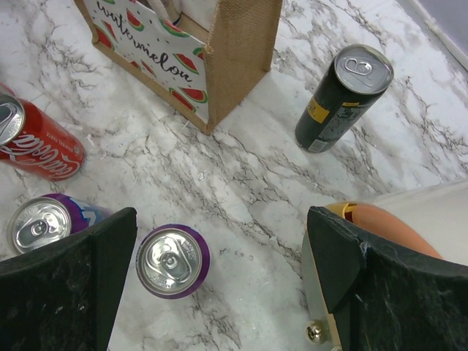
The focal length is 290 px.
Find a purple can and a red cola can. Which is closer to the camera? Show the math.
Purple can: at (172, 255), depth: about 24.3 cm
Red cola can: at (36, 145), depth: about 28.4 cm
Comparison: 24.3 < 28.4
Closer to the camera: purple can
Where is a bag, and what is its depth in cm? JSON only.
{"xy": [202, 71], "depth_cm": 28.8}
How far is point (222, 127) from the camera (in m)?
0.40
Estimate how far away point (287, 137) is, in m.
0.40
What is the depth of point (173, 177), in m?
0.38
